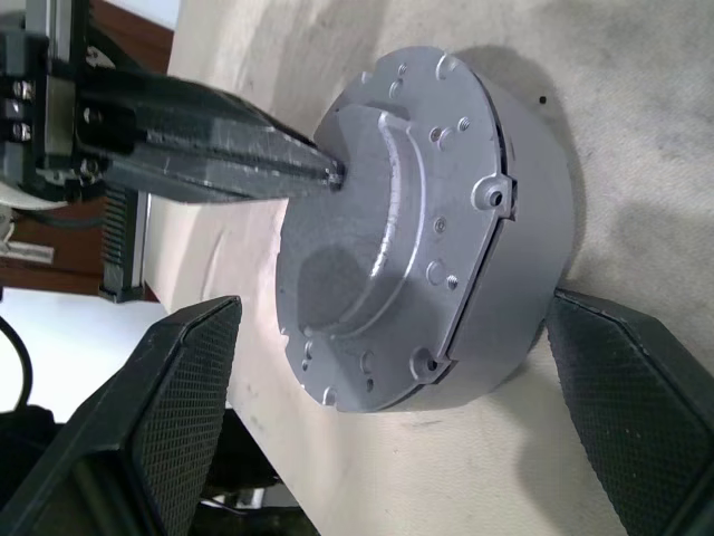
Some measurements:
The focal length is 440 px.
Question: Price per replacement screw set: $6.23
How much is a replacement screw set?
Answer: A replacement screw set costs $6.23.

Question: Give the depth of the surface at x=456, y=359 relative to the camera. Tell me briefly.
Answer: The surface at x=456, y=359 sits 3.3 inches from the camera.

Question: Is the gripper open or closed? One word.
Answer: Open

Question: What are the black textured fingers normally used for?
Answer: Gripping and holding objects

Question: What's the camera depth reading for the motor housing at pixel x=524, y=278? Use a full sentence.
Answer: The camera is separated from the motor housing at pixel x=524, y=278 by 3.4 inches.

Question: Check: the surface at x=609, y=246 nearer than 2.8 inches to camera?
Answer: no

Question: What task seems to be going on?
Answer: A robot seems to be handling a round grey metal part on a table.

Question: Estimate the distance from the camera to the surface at x=559, y=101. Use a full sentence.
Answer: The surface at x=559, y=101 appears at a camera distance of 4.3 inches.

